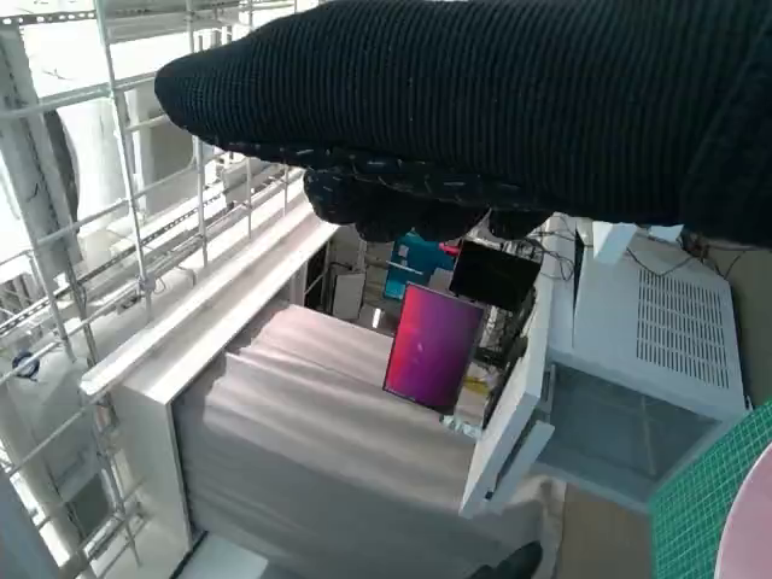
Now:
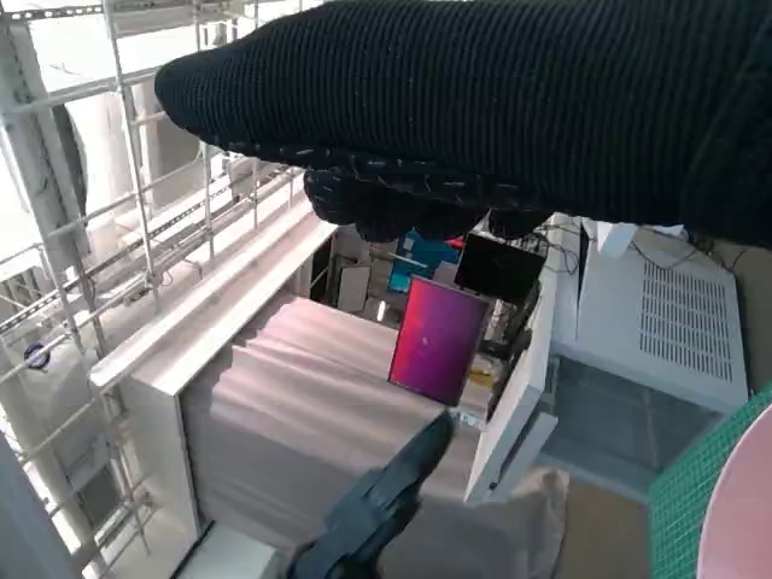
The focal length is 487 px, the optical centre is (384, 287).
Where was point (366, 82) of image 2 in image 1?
moved
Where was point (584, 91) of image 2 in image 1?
on the gripper
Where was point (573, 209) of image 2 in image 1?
on the gripper
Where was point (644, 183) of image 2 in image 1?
on the gripper
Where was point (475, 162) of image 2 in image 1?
on the gripper
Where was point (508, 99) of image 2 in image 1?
on the gripper
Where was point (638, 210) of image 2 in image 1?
on the gripper
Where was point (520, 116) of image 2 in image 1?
on the gripper
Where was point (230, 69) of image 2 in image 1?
on the gripper
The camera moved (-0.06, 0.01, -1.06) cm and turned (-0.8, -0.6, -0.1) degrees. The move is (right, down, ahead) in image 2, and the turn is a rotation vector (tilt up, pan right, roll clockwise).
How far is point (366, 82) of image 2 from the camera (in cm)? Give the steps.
Match in image 1: it moved, so can't triangulate
Estimated depth ~ 7.2 cm
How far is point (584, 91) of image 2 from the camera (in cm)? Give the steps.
Match in image 1: it moves with the camera, so can't triangulate
Estimated depth ~ 6.3 cm
